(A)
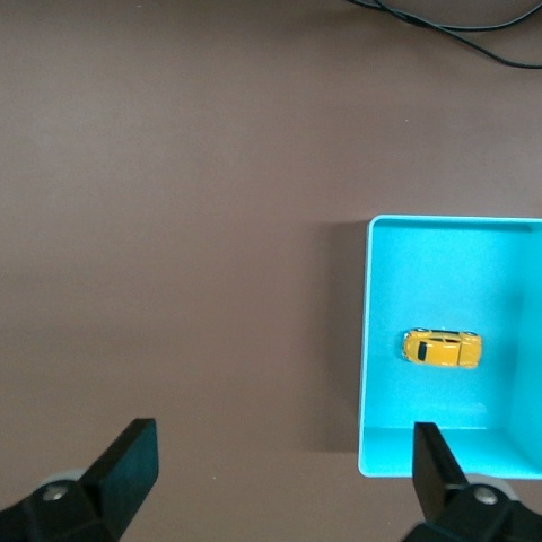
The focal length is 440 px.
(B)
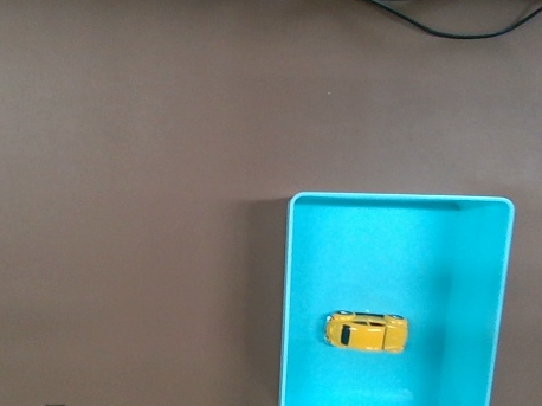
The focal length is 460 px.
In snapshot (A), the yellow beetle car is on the right.
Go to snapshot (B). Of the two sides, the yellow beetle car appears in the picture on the right.
